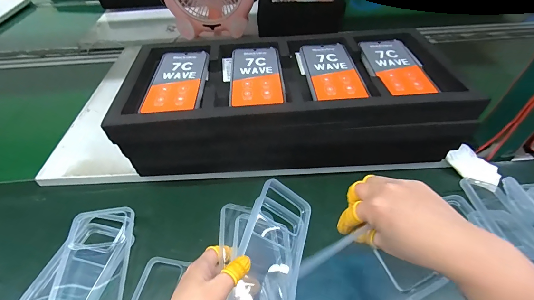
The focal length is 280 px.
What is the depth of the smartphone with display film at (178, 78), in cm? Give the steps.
Edge pixels: (139, 112), (207, 53)
True size ~ 13.9 cm
Size in pixels = sqrt((207 - 139)**2 + (112 - 53)**2) = 90 px
Distance from the camera = focal length * true size / size in pixels = 280 * 13.9 / 90 = 43.2 cm
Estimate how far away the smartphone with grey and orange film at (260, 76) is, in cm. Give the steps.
Edge pixels: (257, 48), (257, 105)
True size ~ 8.8 cm
Size in pixels = 105 - 48 = 57 px
Distance from the camera = focal length * true size / size in pixels = 280 * 8.8 / 57 = 43.2 cm
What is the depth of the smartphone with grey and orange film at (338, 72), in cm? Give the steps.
Edge pixels: (300, 47), (368, 96)
True size ~ 13.0 cm
Size in pixels = sqrt((368 - 300)**2 + (96 - 47)**2) = 84 px
Distance from the camera = focal length * true size / size in pixels = 280 * 13.0 / 84 = 43.3 cm
